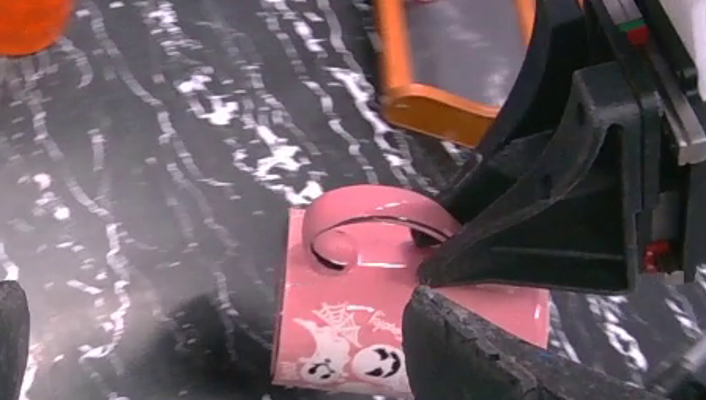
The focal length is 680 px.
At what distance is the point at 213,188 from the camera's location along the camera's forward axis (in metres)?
0.427

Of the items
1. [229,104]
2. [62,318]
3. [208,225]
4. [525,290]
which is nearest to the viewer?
[525,290]

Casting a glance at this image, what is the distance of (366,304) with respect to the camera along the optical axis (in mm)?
301

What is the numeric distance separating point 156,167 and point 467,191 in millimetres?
205

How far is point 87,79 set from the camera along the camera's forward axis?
0.406 metres

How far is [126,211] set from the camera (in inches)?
15.14

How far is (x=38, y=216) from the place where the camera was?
1.153 ft

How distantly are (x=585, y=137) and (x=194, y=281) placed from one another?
0.248 meters

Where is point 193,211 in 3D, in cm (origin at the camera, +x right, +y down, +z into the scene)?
(-9.9, 0.7, 41.1)

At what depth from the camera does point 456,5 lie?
0.664 meters

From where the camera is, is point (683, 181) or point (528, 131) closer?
point (683, 181)

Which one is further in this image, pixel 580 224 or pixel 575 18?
pixel 580 224

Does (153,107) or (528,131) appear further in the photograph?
(153,107)

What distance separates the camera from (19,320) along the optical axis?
0.131m

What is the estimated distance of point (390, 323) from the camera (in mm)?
302

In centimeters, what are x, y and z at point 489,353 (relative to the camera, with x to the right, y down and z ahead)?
(1.9, 2.3, 10.5)

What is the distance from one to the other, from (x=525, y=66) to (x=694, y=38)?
6.6 cm

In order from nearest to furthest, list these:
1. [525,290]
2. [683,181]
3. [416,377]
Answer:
1. [416,377]
2. [683,181]
3. [525,290]

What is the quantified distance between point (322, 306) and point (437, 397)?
172mm

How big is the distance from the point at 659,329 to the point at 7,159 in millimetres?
546

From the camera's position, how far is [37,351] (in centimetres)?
32.2

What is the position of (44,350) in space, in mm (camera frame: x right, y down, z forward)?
(-157, 77, 325)

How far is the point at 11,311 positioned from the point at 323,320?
0.183 metres
